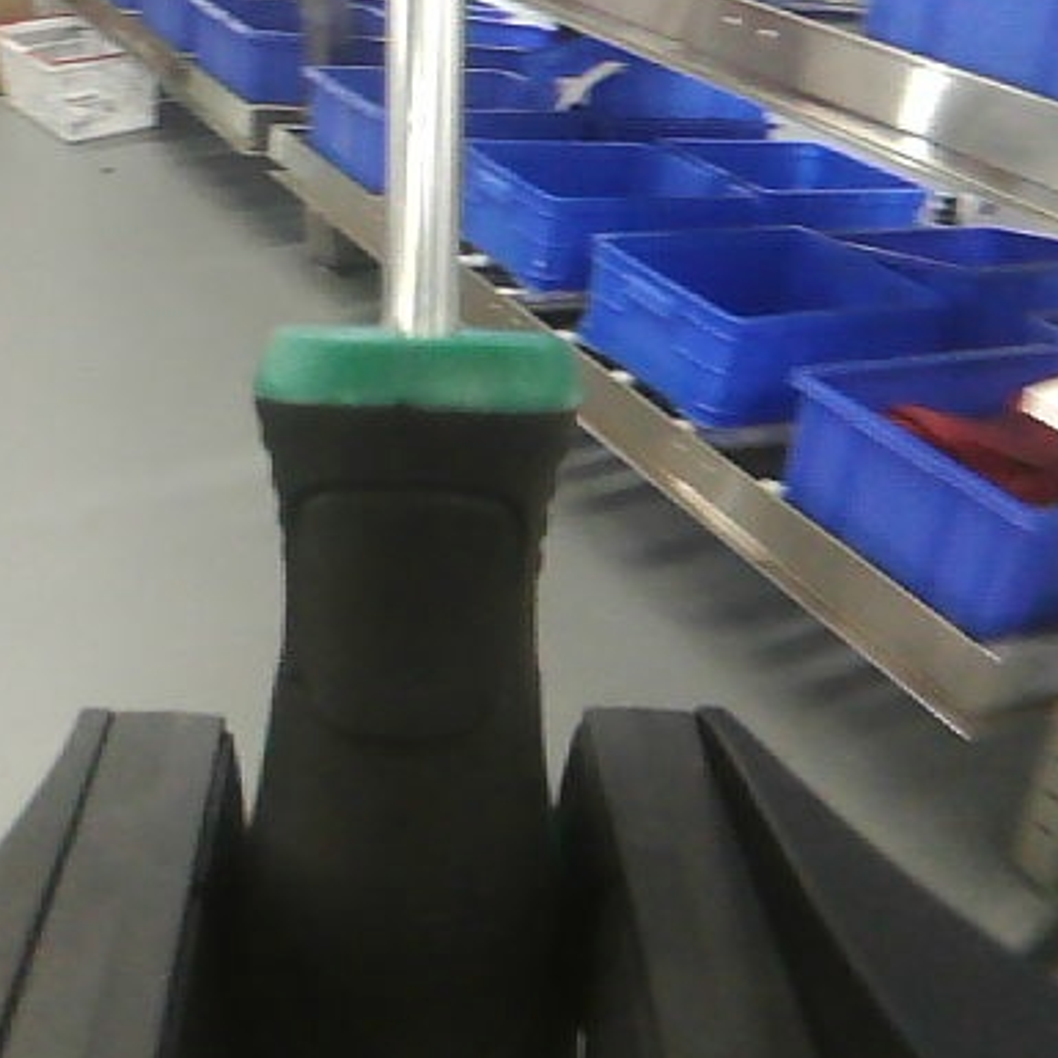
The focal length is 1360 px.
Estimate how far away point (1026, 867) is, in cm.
154.9
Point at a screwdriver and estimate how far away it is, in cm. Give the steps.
Location: (402, 1020)
Endpoints: (275, 491), (549, 493)
Size in pixels = √((549 - 275)² + (493 - 491)²) = 274 px
True size ≈ 2.1 cm
Distance from the camera = focal length · true size / size in pixels = 1360 · 2.1 / 274 = 10.4 cm
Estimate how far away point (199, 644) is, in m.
1.93
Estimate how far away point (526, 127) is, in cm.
252.0
